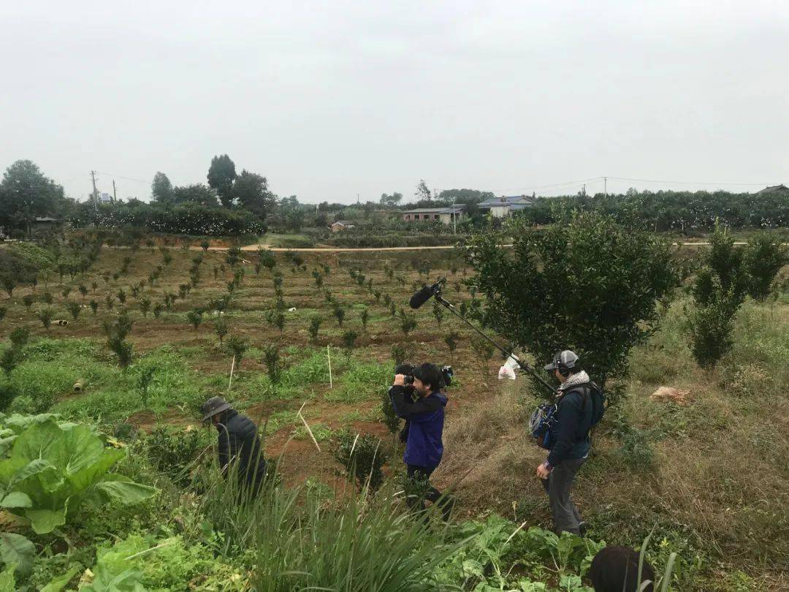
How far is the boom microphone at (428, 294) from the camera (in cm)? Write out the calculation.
Edge pixels: (409, 299), (445, 281)
Real size parallel to the image plane ≈ 32.9 cm
Size in pixels = √((445 - 409)² + (299 - 281)²) = 40 px
Focal length ≈ 530 px
Depth = focal length × real size / size in pixels = 530 × 32.9 / 40 = 435.9 cm
